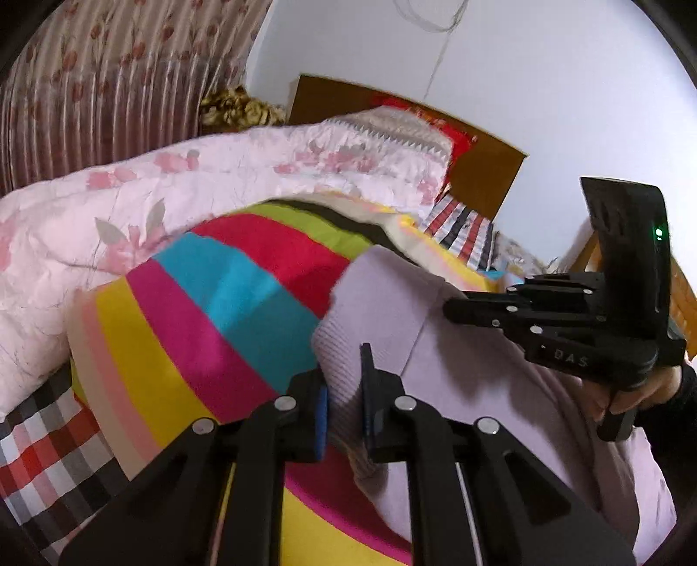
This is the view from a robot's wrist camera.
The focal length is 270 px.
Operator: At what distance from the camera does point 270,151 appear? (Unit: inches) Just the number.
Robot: 35.2
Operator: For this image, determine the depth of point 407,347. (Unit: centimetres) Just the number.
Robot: 14.7
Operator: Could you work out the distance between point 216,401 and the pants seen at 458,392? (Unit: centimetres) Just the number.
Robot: 14.7
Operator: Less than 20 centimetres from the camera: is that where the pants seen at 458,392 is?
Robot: yes
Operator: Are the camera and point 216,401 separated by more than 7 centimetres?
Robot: yes
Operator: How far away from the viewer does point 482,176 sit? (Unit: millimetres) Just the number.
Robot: 1262
